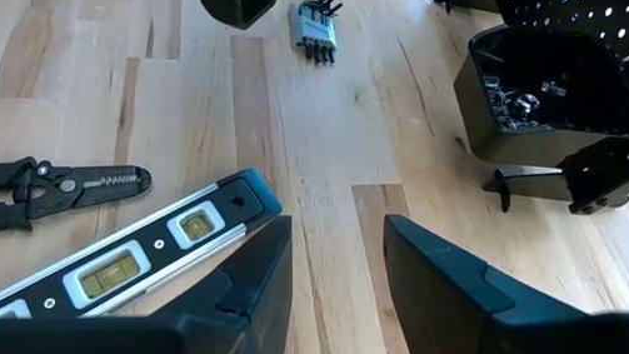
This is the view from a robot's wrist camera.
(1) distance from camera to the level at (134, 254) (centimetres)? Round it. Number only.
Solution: 24
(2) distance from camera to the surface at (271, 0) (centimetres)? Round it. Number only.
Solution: 16
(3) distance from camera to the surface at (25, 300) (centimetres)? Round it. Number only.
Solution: 22
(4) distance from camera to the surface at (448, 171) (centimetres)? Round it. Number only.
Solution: 35
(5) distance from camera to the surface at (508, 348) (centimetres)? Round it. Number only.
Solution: 5
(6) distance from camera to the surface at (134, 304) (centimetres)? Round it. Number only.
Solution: 24
